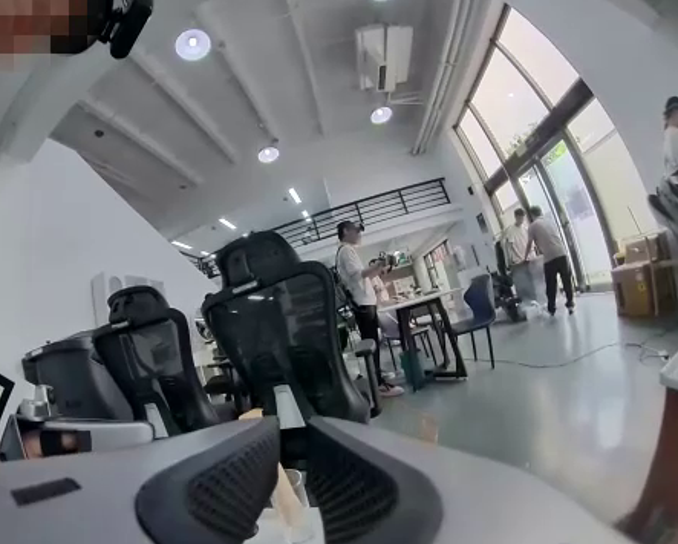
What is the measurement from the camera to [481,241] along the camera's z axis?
5.26m

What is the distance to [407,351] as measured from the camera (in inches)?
80.74

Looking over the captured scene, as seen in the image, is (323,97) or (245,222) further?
(245,222)

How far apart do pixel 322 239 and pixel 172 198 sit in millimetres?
4925

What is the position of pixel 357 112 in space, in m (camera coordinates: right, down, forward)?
(0.589, -4.062, 5.534)

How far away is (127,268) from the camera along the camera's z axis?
2.32m

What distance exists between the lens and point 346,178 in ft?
20.75

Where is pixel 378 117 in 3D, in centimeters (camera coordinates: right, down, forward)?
(103.6, -364.9, 516.0)

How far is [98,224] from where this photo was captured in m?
2.07

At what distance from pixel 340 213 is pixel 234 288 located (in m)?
5.96

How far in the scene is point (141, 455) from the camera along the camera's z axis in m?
0.04

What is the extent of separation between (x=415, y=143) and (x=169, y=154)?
6470 millimetres

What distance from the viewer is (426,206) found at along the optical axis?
6.25m

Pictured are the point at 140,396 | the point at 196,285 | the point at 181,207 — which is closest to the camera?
the point at 140,396

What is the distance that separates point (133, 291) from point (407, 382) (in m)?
2.17

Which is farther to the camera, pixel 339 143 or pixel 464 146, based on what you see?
pixel 339 143

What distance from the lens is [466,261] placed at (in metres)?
5.73

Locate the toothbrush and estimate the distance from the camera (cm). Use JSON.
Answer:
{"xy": [288, 501], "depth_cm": 24.8}
